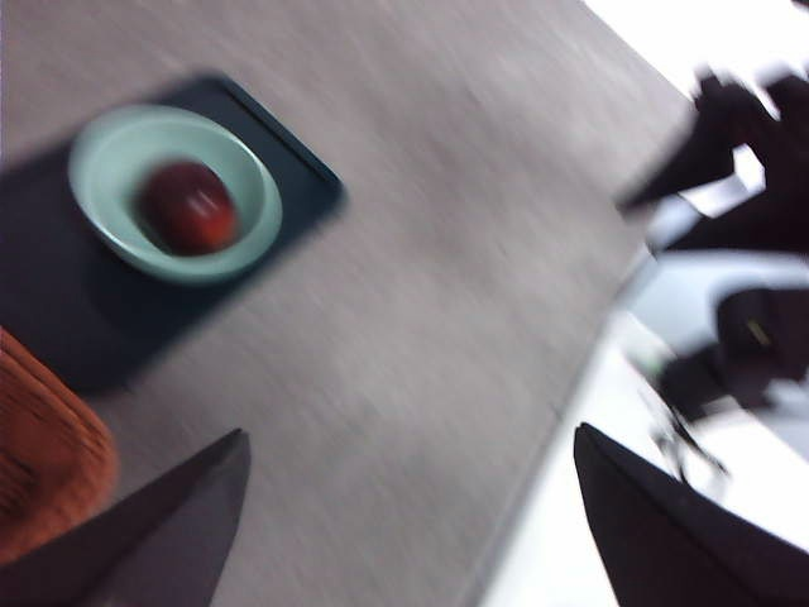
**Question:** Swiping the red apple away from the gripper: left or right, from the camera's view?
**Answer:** left

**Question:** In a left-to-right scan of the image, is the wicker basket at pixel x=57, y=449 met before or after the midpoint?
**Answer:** before

